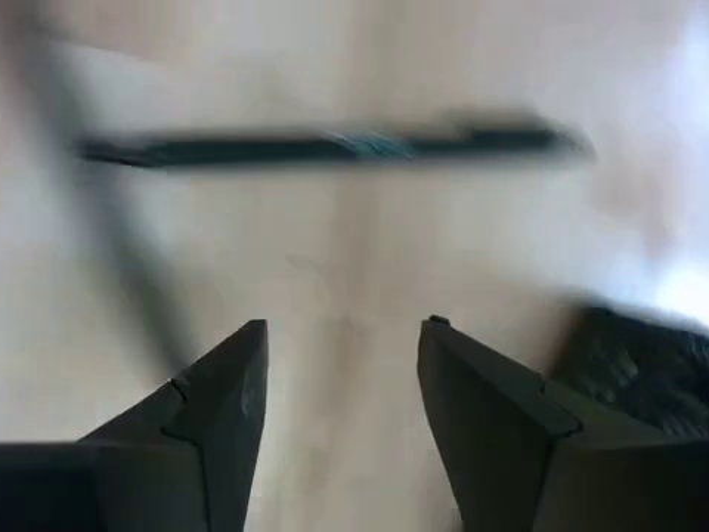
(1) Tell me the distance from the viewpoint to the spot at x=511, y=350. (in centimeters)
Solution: Its depth is about 17.3 cm.
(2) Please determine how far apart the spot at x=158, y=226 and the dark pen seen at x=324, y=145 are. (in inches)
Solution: 2.2 in
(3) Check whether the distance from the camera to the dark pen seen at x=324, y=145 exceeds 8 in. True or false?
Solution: False.
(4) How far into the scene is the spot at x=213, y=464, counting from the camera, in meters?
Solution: Roughly 0.062 m from the viewpoint.
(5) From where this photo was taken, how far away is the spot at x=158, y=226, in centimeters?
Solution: About 13.4 cm from the camera.
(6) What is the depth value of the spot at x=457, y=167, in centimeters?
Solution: Depth: 16.0 cm.
